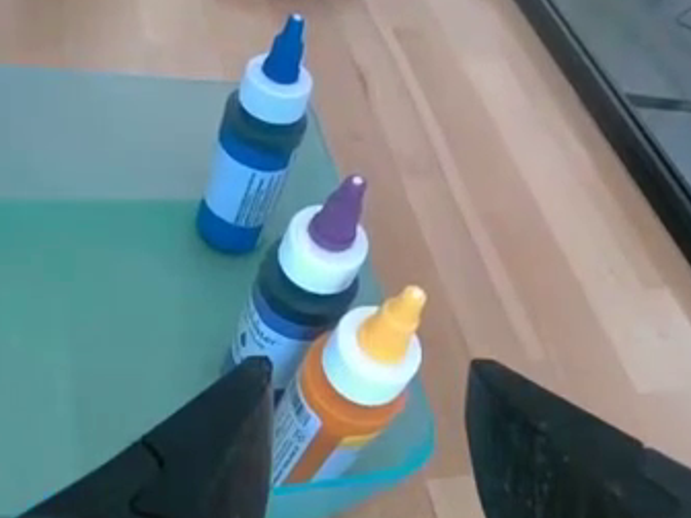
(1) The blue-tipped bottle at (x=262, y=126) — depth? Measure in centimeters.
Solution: 26.7 centimeters
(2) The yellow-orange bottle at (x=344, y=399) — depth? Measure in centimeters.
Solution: 20.3 centimeters
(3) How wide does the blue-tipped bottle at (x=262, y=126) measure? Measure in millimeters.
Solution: 32 millimeters
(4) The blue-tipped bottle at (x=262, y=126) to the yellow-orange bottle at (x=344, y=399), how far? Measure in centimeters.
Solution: 12.1 centimeters
